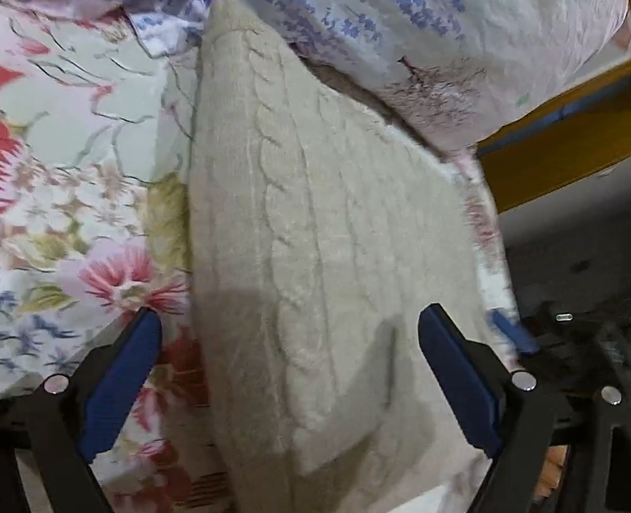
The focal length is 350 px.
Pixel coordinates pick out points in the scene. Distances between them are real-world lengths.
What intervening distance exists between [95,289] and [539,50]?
1.250 feet

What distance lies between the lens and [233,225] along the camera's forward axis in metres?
0.11

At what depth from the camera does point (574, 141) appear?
1264 mm

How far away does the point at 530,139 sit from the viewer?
1.41 m

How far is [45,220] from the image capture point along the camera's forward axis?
0.287 ft

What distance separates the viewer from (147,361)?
9.8 centimetres

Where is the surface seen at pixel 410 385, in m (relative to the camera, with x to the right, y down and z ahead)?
(0.040, 0.055, 0.138)

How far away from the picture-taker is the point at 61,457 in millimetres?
46

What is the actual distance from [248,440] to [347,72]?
0.26 m

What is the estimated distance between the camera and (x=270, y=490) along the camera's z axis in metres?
0.09

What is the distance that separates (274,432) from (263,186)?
77mm

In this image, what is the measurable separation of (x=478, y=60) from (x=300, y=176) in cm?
23.4

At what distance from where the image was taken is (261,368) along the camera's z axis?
0.319 feet

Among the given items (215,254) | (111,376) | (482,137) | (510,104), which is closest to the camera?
(111,376)

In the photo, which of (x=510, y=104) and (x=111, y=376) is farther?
(x=510, y=104)

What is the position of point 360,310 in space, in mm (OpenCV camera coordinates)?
(17, 20, 127)

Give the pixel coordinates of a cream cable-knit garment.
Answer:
[311,257]

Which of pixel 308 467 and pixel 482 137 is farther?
pixel 482 137
